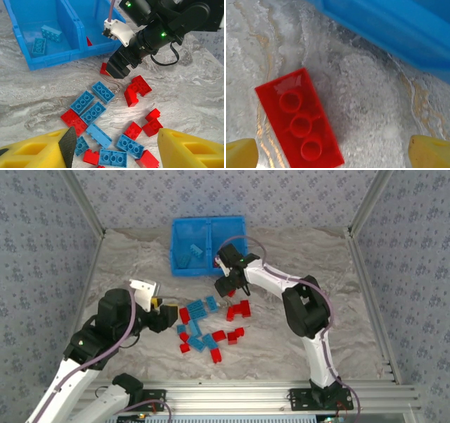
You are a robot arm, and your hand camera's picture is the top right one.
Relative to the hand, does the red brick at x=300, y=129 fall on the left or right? left
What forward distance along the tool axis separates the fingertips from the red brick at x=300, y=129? approximately 17 mm
